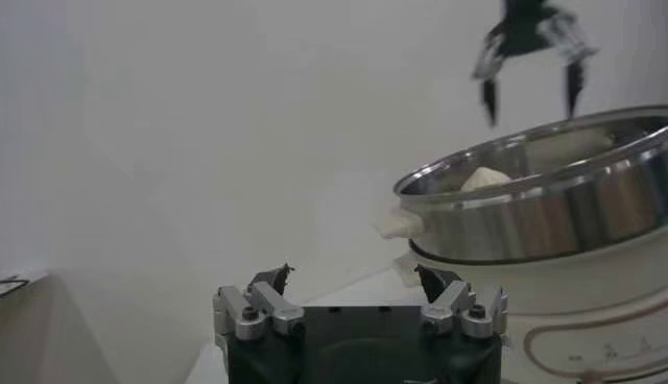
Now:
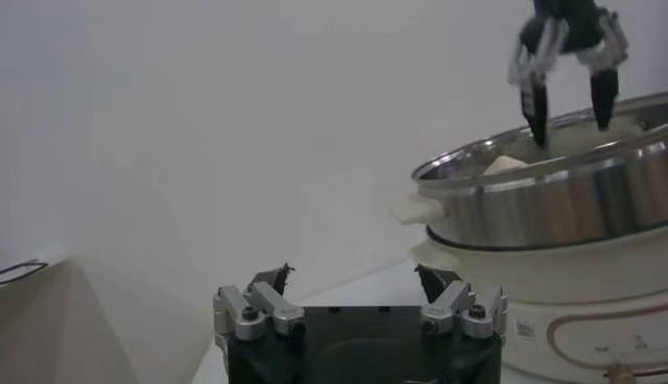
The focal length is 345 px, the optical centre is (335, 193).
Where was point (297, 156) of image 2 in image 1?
[284, 165]
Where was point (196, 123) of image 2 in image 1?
[181, 134]
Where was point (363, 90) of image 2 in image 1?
[348, 100]
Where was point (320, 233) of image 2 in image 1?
[308, 241]
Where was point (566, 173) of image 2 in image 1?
[540, 190]
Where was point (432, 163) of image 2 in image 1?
[414, 175]
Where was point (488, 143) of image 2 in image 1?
[468, 154]
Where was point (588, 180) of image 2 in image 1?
[561, 196]
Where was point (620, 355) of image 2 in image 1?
[593, 363]
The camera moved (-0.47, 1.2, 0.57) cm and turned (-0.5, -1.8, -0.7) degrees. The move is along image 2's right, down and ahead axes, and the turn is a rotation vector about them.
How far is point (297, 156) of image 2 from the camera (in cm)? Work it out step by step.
Match in image 1: (284, 165)
Lens distortion: small
Without the rotation = (284, 165) rotated by (0.5, 1.8, 0.7) degrees = (295, 162)
Disparity in y = 162 - 156 = 6 px, too small to triangulate
Depth ≈ 67.9 cm
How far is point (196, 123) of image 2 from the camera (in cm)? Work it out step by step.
Match in image 1: (181, 134)
Lens distortion: small
Without the rotation = (181, 134) rotated by (0.5, 1.8, 0.7) degrees = (194, 130)
Disparity in y = 130 - 123 = 7 px, too small to triangulate
Depth ≈ 63.5 cm
